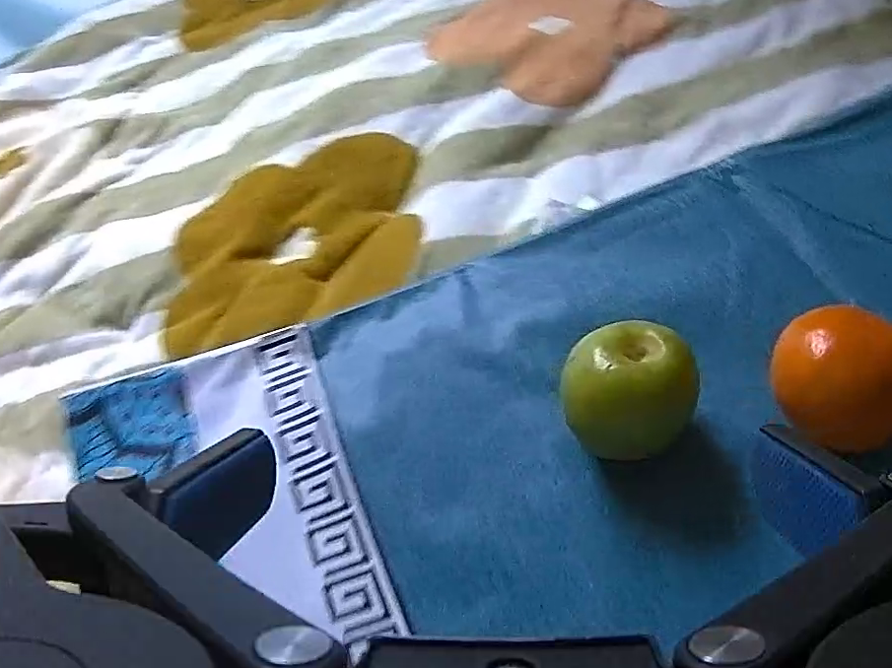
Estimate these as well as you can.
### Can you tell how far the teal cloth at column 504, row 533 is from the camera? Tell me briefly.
Looks like 0.265 m.

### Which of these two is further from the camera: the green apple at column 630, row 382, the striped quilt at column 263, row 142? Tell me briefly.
Probably the striped quilt.

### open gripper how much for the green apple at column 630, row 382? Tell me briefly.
My estimate is 0.051 m.

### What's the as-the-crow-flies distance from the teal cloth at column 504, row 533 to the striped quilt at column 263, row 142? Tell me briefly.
Straight line: 0.599 m.

